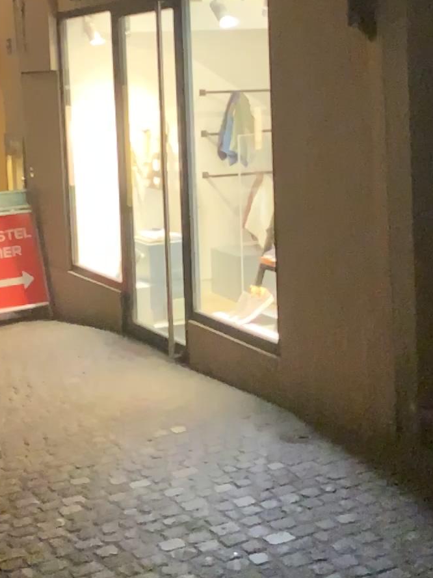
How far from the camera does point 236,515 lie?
4370 mm

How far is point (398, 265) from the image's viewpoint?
487 cm

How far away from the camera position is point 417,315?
4846mm

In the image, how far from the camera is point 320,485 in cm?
461

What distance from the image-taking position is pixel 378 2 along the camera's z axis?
15.3 ft

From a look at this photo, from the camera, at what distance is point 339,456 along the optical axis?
196 inches
